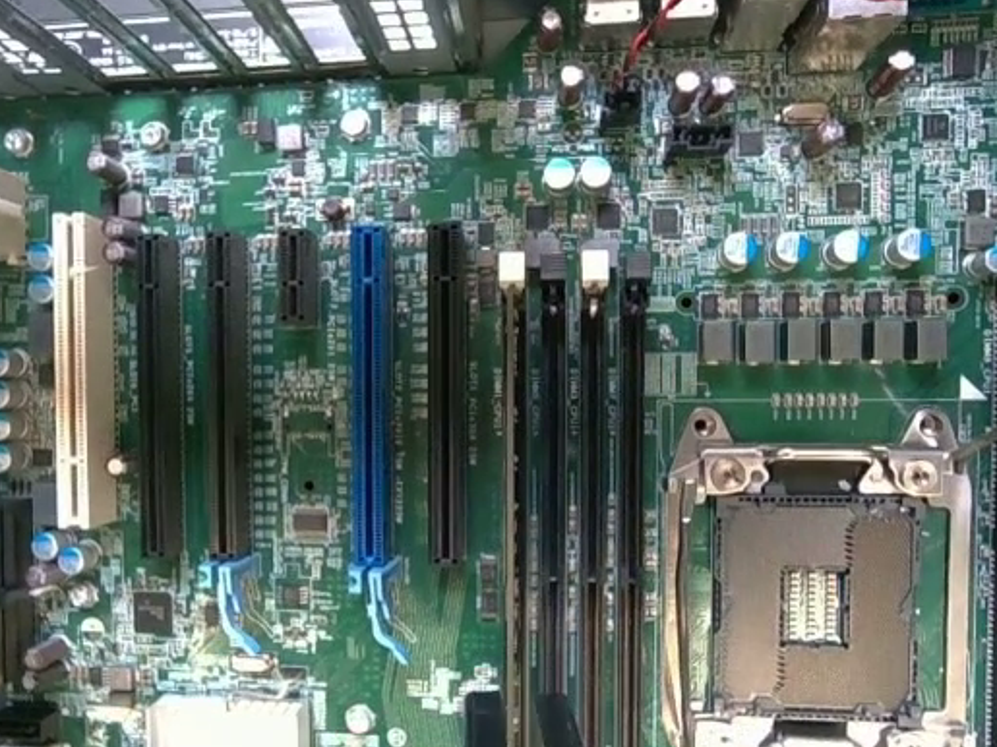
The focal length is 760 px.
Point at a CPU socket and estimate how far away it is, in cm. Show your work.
Position in the image: (815, 595)
Edges: (660, 609), (966, 612)
Apparent size = √((966 - 660)² + (612 - 609)²) = 306 px
True size ≈ 7.7 cm
Distance from the camera = focal length × true size / apparent size = 760 × 7.7 / 306 = 19.1 cm
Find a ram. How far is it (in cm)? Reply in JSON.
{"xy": [513, 537], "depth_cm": 20.4}
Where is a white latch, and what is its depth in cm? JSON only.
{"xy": [513, 266], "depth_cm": 18.7}
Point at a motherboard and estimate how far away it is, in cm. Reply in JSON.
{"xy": [302, 440], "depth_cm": 21.4}
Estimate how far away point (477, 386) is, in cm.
20.8
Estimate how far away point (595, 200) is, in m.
0.203
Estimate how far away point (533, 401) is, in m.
0.204
